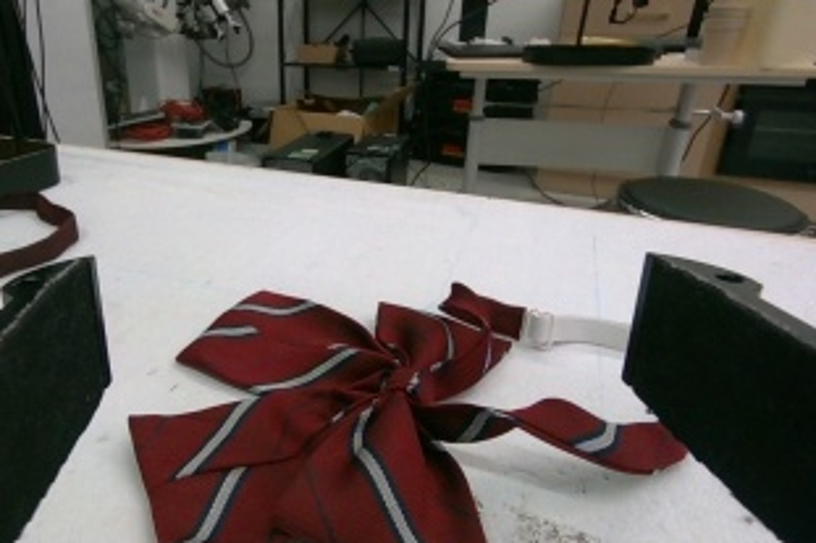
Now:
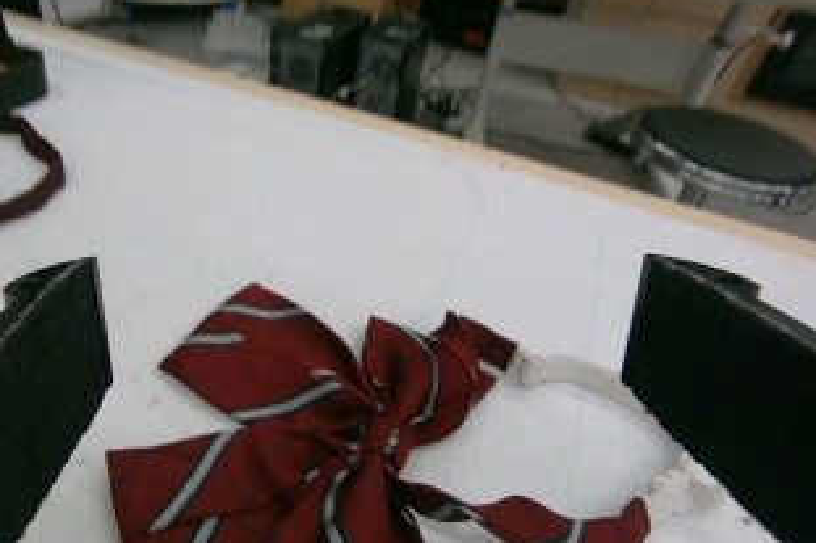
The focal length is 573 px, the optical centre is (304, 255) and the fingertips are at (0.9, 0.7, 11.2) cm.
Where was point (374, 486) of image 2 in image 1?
[401, 416]
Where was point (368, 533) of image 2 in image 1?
[400, 450]
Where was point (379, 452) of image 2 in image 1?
[401, 391]
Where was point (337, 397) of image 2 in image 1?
[354, 360]
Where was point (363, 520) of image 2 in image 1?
[393, 441]
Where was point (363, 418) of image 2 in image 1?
[382, 373]
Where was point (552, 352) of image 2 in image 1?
[561, 313]
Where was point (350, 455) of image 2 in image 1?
[373, 397]
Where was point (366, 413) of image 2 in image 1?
[384, 368]
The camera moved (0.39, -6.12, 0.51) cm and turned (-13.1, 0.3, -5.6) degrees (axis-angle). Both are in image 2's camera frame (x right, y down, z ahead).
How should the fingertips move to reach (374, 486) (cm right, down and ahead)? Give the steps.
In image 1: (401, 416)
Lens distortion: small
Without the rotation = (401, 416) rotated by (13.1, -0.3, 5.6) degrees = (385, 289)
Shift in y = 289 - 486 = -197 px
Pixels from centre = 289 - 255 = 34 px
Depth = (focal length · move down - pixels from centre · move ahead) / shift = (573 · (-6.12) - 34 · 0.51) / (-197) = (-3506.76 - 17.34) / (-197) = -3524.1 / (-197) = 17.9 cm
Right of the camera = (x - centre x) · depth / focal length = (374 - 304) · 17.9 / 573 = 2.2 cm
Down from the camera = (y - centre y) · depth / focal length = (486 - 255) · 17.9 / 573 = 7.2 cm
From the fingertips = (right, down, depth) - fingertips = (2.2, 7.2, 17.9) - (0.9, 0.7, 11.2) = (1.3, 6.5, 6.7) cm
Between the fingers? no
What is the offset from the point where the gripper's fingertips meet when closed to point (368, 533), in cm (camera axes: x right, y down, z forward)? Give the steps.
In image 1: (400, 450)
Lens distortion: small
Without the rotation = (400, 450) rotated by (13.1, -0.3, 5.6) degrees = (380, 320)
Shift in y = 320 - 533 = -213 px
Pixels from centre = 320 - 255 = 65 px
Depth = (focal length · move down - pixels from centre · move ahead) / shift = (573 · (-6.12) - 65 · 0.51) / (-213) = (-3506.76 - 33.15) / (-213) = -3539.91 / (-213) = 16.6 cm
Right of the camera = (x - centre x) · depth / focal length = (368 - 304) · 16.6 / 573 = 1.9 cm
Down from the camera = (y - centre y) · depth / focal length = (533 - 255) · 16.6 / 573 = 8.1 cm
From the fingertips = (right, down, depth) - fingertips = (1.9, 8.1, 16.6) - (0.9, 0.7, 11.2) = (1.0, 7.4, 5.4) cm
Between the fingers? no
